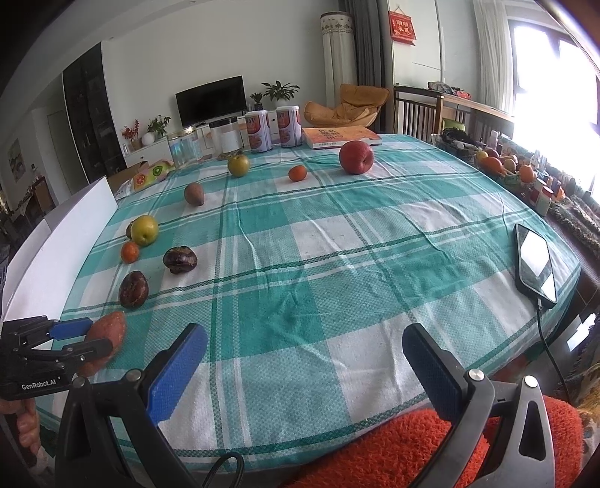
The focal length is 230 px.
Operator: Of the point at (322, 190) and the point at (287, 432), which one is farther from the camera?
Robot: The point at (322, 190)
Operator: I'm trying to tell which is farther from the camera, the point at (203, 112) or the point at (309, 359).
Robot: The point at (203, 112)
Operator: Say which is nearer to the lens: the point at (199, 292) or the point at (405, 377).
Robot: The point at (405, 377)
